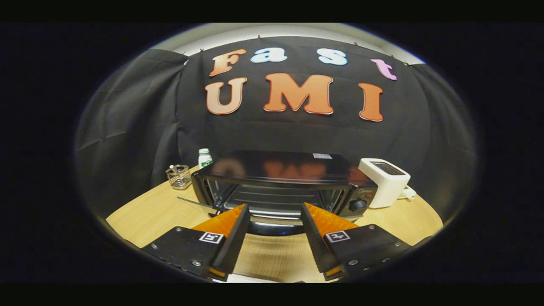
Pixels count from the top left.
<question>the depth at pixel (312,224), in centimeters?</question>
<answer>Pixel (312,224) sits about 10 cm away.</answer>
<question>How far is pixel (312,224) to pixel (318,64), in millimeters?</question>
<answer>Somewhere around 761 mm.</answer>
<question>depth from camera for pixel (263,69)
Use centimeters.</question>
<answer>I'd estimate 58 cm.</answer>
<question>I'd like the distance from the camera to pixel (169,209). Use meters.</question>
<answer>That's 0.33 m.</answer>
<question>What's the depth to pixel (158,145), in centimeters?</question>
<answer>Looks like 73 cm.</answer>
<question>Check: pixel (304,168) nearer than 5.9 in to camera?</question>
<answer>No</answer>
